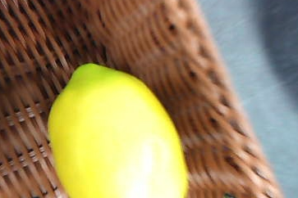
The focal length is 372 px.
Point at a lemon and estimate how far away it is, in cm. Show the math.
Location: (118, 153)
Opposite edges: (62, 184), (172, 120)
Apparent size = √((172 - 62)² + (184 - 120)²) = 127 px
Actual size ≈ 5.5 cm
Distance from the camera = focal length × actual size / apparent size = 372 × 5.5 / 127 = 16.1 cm
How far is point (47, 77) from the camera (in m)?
0.19
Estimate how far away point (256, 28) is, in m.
0.23
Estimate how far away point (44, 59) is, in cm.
19.5
